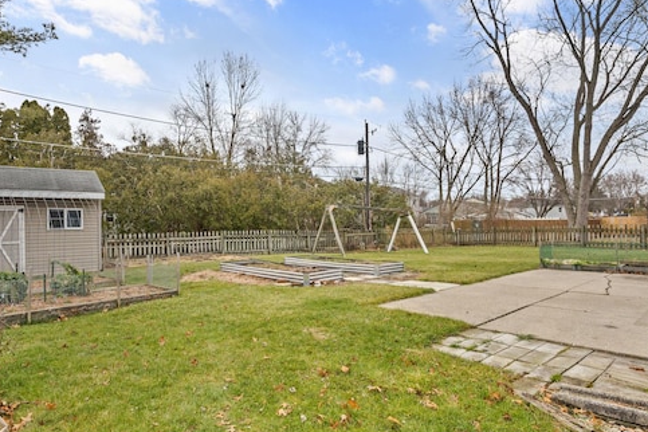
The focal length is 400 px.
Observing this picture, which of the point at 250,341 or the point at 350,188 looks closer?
the point at 250,341

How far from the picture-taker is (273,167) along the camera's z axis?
79.8 feet

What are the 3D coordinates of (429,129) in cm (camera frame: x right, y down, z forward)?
(774, -632, 3083)

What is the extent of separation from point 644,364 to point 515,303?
301cm

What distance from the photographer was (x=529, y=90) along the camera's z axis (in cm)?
2348

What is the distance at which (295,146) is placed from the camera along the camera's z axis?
28377mm

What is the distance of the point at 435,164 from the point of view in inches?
1239

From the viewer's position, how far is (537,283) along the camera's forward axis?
9549 millimetres

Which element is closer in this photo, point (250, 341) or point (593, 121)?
point (250, 341)

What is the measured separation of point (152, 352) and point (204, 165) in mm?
17063

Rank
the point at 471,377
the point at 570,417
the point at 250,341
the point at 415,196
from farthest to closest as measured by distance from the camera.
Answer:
the point at 415,196
the point at 250,341
the point at 471,377
the point at 570,417

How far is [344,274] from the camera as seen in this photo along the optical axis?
422 inches

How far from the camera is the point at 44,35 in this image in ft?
28.2

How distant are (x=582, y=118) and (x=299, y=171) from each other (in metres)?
14.5

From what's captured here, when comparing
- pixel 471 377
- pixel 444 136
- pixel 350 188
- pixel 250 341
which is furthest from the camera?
pixel 444 136

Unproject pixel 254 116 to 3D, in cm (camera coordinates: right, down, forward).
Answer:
(-494, -693, 2815)

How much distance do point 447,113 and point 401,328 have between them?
27486mm

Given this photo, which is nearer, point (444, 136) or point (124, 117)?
point (124, 117)

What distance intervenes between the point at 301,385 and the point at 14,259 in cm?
1017

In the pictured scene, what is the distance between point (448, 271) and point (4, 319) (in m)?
10.0

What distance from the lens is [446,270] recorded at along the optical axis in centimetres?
1174

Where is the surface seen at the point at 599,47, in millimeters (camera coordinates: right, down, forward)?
(10246, -6259, 16335)

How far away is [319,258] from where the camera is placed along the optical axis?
13881mm
